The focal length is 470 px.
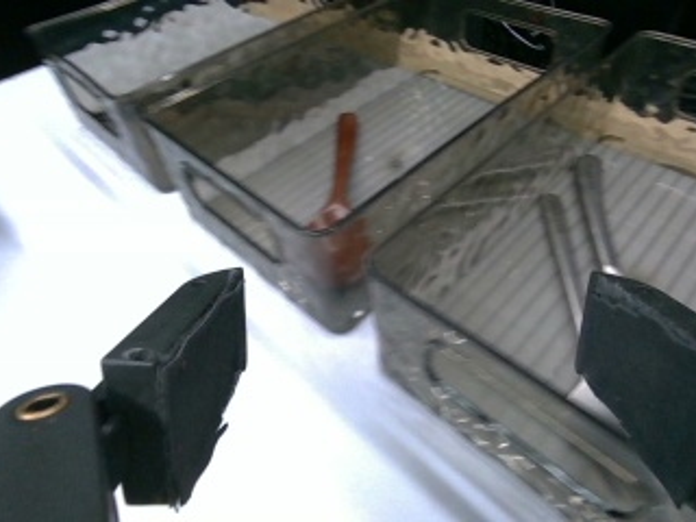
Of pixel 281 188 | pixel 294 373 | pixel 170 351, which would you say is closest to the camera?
pixel 170 351

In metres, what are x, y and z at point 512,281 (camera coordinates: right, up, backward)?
(0.091, -0.011, -0.257)

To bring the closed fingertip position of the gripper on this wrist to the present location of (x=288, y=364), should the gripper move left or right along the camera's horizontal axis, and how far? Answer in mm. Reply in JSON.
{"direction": "left", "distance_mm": 42}

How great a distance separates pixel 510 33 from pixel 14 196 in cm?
39.0

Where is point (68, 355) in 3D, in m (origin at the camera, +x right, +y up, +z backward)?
(-0.149, -0.050, -0.255)

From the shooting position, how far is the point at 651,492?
13.0cm

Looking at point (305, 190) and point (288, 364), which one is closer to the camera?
point (288, 364)

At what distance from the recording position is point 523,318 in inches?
9.51

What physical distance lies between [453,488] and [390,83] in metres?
0.332

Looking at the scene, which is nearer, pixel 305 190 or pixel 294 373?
pixel 294 373

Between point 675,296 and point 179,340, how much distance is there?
26.3 cm

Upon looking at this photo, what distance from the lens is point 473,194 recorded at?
0.735 ft

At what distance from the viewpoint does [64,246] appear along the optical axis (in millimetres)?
312

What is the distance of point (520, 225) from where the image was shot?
0.284m

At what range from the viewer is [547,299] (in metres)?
0.248

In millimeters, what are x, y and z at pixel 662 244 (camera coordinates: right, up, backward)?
(183, 9, -266)

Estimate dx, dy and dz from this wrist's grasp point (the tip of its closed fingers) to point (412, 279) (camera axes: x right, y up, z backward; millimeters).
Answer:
(17, 0, -109)

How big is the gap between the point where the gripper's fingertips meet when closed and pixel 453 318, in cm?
14.1

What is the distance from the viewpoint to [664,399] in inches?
2.89

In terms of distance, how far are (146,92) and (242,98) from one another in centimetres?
6.1

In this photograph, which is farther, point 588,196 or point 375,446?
point 588,196

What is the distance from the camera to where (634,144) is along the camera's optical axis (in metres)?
0.323

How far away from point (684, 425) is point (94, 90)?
0.345 meters

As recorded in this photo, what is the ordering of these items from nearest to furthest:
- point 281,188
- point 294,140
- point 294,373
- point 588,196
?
point 294,373, point 588,196, point 281,188, point 294,140

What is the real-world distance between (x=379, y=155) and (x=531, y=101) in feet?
0.385

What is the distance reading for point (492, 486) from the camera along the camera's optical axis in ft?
0.624

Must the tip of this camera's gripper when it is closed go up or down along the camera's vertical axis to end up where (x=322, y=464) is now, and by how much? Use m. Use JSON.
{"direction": "down", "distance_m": 0.079}
